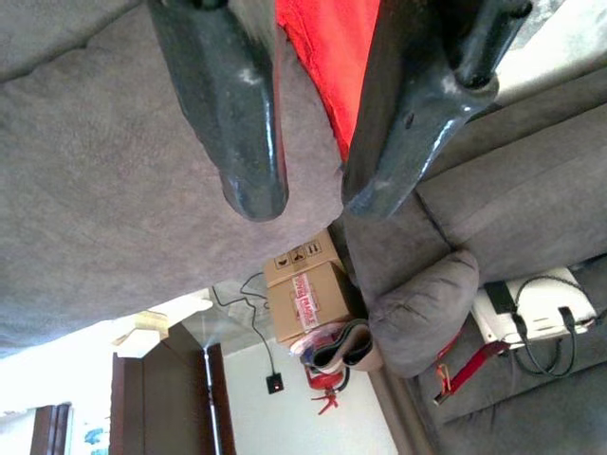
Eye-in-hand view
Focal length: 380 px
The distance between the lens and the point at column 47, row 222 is 32.7 cm.
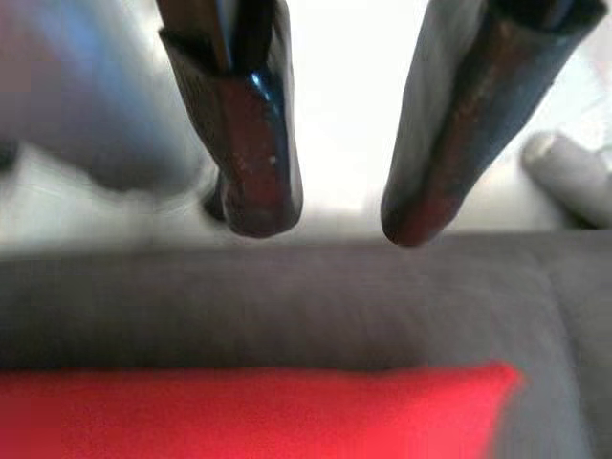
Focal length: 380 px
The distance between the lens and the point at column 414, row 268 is 28.4 cm.
